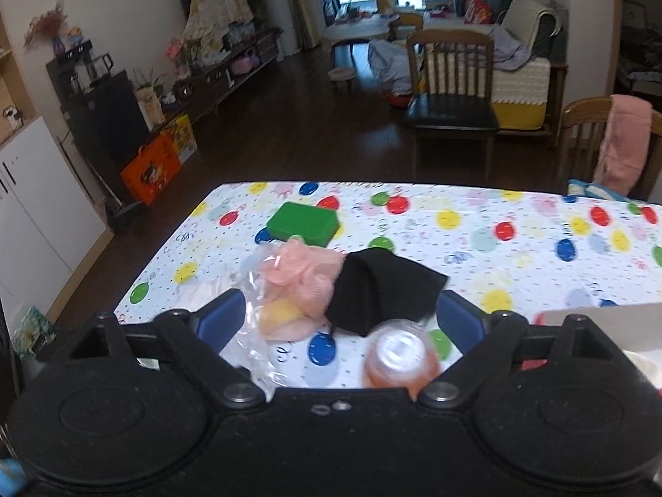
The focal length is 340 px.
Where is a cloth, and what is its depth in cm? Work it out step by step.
Location: (378, 285)
Endpoints: (337, 277), (428, 316)
Size in the image = sqrt((428 - 337)**2 + (316 - 277)**2) = 99 px
Real size ~ 12.7 cm
Depth = focal length * real size / size in the image = 340 * 12.7 / 99 = 43.6 cm
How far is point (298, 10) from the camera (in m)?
4.053
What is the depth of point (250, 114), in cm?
295.3
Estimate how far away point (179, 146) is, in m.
2.395
